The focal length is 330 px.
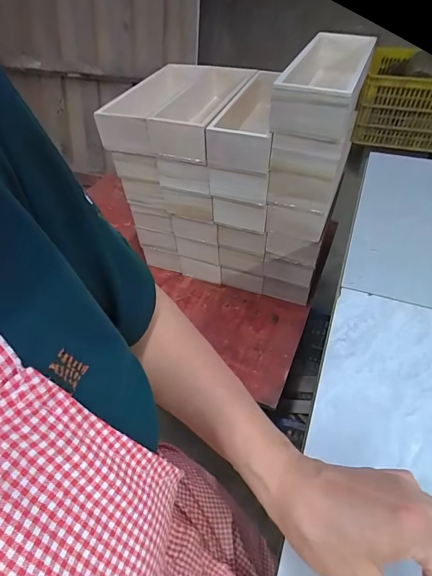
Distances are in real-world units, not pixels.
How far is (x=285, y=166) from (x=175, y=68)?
15.62 inches

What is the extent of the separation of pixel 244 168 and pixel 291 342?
350 mm

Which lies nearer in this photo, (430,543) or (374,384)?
(430,543)

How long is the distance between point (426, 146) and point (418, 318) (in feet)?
5.220

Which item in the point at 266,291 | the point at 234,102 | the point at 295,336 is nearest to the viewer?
the point at 234,102

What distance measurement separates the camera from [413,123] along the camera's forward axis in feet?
5.065

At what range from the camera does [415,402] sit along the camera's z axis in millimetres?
352

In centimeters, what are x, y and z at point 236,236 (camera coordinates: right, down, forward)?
(4.1, -10.3, 66.1)

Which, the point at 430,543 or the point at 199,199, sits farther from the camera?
the point at 199,199

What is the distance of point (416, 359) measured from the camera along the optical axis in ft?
1.251

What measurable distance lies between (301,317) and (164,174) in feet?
1.310

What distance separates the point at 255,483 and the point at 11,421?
0.173 m

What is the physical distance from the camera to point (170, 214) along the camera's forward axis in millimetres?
681

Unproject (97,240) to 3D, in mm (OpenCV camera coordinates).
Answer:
(-73, -29, 206)

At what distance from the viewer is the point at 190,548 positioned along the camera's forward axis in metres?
0.276

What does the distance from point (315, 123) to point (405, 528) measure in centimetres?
45.7

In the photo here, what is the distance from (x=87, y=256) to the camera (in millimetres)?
200

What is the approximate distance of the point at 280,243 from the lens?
0.632 metres

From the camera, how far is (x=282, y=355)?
0.662 meters

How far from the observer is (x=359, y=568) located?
0.643 feet

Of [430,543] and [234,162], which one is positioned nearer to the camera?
[430,543]

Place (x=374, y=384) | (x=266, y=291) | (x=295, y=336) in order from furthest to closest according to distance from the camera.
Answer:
1. (x=266, y=291)
2. (x=295, y=336)
3. (x=374, y=384)

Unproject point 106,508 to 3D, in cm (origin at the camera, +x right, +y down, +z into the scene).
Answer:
(-4.5, 9.0, 13.7)
